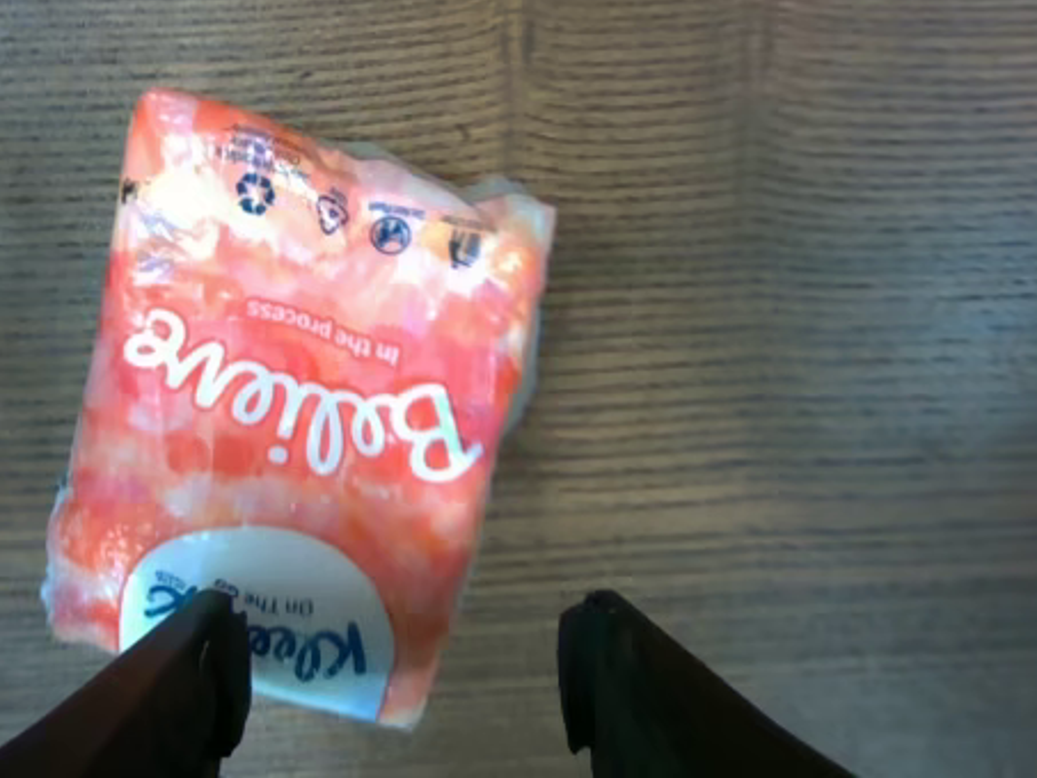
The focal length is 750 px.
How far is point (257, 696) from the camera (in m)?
0.128
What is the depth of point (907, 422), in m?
0.123
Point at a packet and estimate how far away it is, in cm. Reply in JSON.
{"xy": [317, 330], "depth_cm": 8.9}
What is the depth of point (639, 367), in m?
0.120
